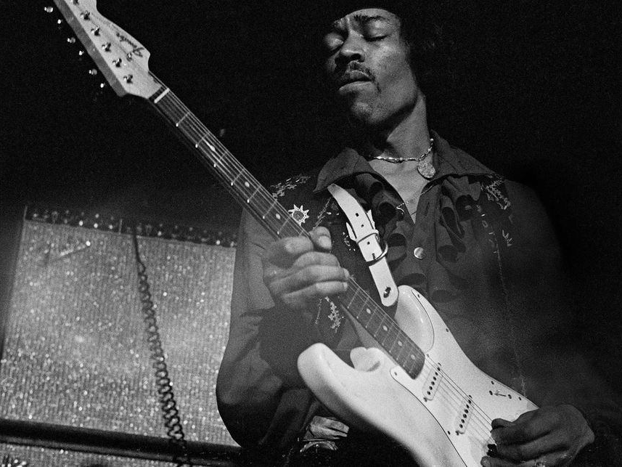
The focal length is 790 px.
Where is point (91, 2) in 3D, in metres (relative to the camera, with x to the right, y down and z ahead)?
(-0.38, -0.41, 1.40)

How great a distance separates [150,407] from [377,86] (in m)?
0.99

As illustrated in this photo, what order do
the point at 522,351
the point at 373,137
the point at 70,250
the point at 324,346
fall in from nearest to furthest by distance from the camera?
the point at 324,346, the point at 522,351, the point at 373,137, the point at 70,250

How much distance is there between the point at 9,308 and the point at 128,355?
32cm

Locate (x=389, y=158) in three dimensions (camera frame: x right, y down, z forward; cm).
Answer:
(17, -17, 174)

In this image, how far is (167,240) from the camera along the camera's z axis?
217 centimetres

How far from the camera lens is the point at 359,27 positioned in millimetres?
1799

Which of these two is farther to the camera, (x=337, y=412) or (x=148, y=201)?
(x=148, y=201)

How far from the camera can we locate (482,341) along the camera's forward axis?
58.0 inches

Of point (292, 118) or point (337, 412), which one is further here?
point (292, 118)

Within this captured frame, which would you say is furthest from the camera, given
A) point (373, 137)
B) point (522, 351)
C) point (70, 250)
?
point (70, 250)

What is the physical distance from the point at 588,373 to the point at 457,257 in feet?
1.11

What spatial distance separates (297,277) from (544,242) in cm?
68

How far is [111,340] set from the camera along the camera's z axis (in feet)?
6.71

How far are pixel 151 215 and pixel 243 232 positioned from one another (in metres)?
0.65

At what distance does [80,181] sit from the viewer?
215 centimetres

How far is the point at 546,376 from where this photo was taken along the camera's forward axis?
1.51m

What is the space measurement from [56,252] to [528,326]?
1229mm

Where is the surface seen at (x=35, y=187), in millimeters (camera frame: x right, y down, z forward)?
(-731, -123, 2121)

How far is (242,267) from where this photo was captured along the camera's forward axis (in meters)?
1.57

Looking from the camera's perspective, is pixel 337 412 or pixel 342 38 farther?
pixel 342 38

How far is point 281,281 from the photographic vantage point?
4.07ft

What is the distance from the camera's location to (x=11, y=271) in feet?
6.69
